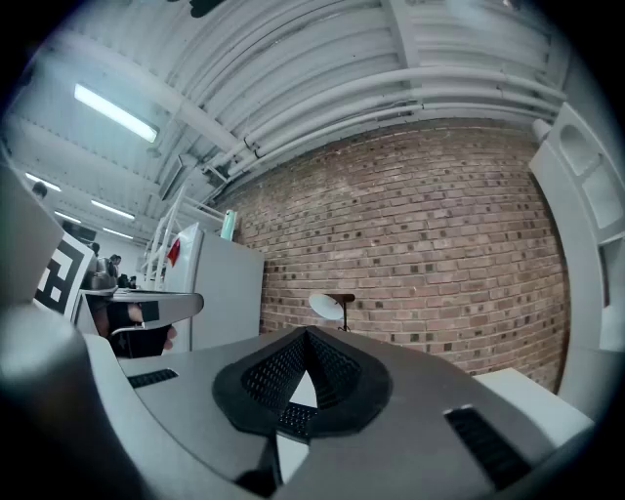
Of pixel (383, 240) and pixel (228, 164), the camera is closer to pixel (383, 240).
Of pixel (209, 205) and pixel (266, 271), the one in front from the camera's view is pixel (266, 271).
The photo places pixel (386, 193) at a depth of 84.8 centimeters.
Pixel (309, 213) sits 108.4 centimeters from the camera.
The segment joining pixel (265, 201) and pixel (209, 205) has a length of 134.1 centimeters.
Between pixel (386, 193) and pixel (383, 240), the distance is 31.9 centimeters.
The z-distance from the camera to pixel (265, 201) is 136.5 centimeters.
